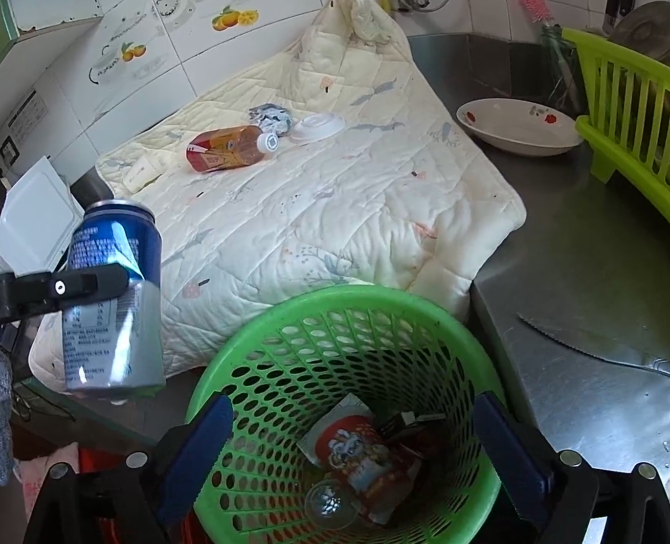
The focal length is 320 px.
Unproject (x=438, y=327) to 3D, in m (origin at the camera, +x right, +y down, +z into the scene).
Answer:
(0.085, 0.045, 0.248)

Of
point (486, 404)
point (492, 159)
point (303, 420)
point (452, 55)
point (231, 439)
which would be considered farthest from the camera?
point (452, 55)

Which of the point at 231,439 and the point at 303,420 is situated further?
the point at 303,420

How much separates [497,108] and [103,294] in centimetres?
52.4

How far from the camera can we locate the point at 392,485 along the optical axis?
0.875 feet

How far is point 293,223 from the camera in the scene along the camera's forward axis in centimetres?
32.0

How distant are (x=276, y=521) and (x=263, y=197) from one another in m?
0.368

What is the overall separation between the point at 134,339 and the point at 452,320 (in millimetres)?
225

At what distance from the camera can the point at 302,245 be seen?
0.964ft

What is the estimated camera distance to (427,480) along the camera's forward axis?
297 millimetres

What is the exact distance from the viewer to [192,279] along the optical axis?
1.028 ft

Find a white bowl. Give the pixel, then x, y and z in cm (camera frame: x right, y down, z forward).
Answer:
[521, 131], at (26.6, -21.6, 37.0)

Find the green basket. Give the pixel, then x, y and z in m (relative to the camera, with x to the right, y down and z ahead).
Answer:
(459,339), at (0.097, 0.051, 0.229)

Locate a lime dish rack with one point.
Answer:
[668,154]

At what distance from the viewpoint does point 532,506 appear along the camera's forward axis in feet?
0.169

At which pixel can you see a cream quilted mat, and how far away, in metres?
(330, 216), 0.304 metres

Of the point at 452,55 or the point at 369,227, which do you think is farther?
the point at 452,55

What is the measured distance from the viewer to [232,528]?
180 mm

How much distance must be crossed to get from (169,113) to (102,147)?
8.71 inches

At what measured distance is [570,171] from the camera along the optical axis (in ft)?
0.954

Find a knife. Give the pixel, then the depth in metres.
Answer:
(617,354), 0.148 metres

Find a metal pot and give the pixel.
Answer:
(668, 37)

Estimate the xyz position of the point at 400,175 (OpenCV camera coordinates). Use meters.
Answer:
(0.070, -0.108, 0.330)
